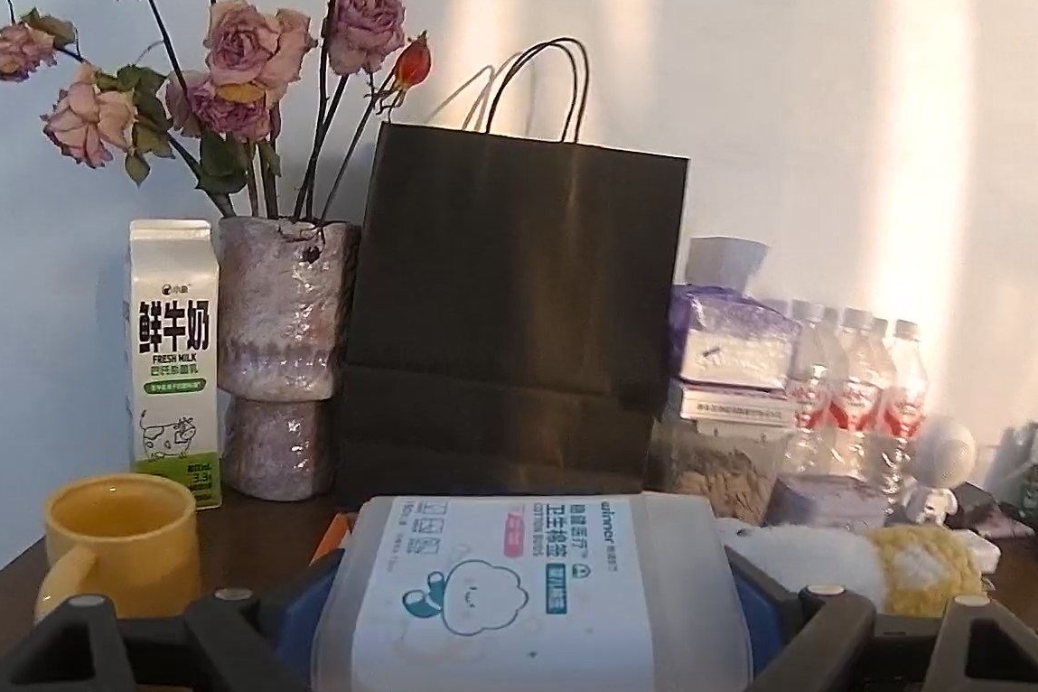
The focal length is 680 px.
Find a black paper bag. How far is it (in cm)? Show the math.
Position in the image: (519, 313)
Edges: (346, 312), (671, 343)
Span in pixels = √((671 - 346)² + (343 - 312)²) = 326 px
Physical span ≈ 26.2 cm
Depth = focal length · physical span / span in pixels = 680 · 26.2 / 326 = 54.7 cm
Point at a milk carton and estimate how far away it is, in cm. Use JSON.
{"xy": [171, 359], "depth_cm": 46.8}
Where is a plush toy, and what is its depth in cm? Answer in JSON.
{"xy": [880, 557], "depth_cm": 19.6}
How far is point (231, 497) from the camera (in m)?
0.548
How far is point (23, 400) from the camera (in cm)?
63.6
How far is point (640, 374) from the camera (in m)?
0.539
